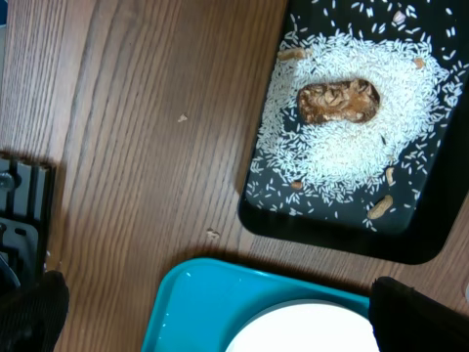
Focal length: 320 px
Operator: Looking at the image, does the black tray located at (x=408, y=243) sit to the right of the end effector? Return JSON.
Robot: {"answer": true}
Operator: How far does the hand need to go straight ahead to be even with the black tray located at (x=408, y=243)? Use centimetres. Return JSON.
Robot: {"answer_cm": 17.6}
